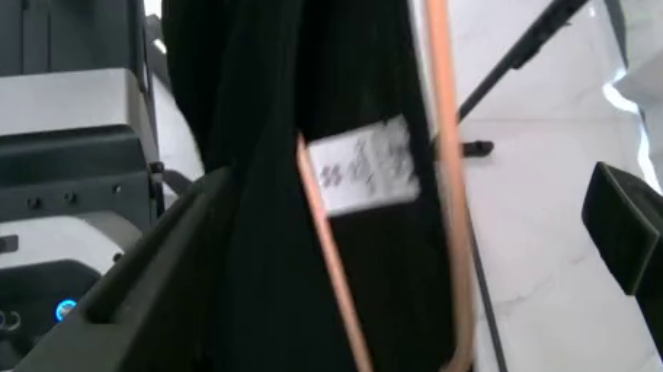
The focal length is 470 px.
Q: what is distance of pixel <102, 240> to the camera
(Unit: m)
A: 0.36 meters
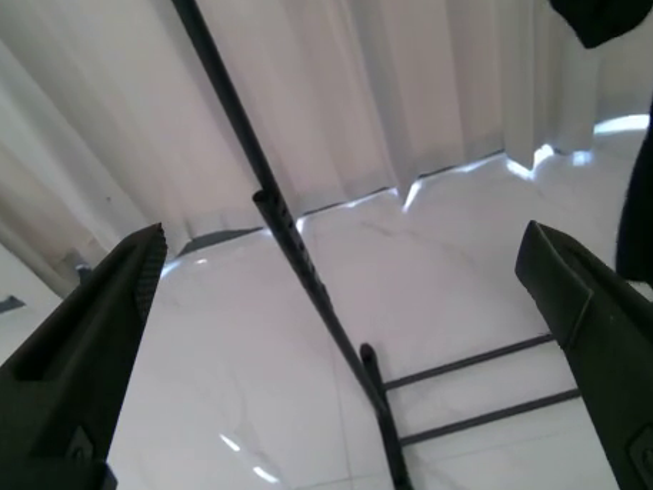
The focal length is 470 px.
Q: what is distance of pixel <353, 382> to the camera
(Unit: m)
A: 1.20 meters
